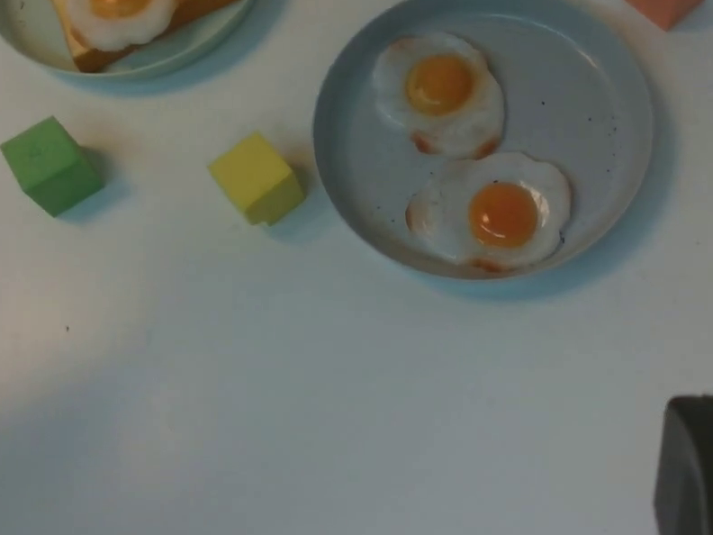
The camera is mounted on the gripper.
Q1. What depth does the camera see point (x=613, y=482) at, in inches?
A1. 15.5

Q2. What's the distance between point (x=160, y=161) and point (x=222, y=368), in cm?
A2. 13.3

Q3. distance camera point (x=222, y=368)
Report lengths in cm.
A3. 43.7

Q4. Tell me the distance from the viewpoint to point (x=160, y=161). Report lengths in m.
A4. 0.485

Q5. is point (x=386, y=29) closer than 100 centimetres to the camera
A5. yes

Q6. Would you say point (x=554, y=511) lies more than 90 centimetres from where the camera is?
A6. no

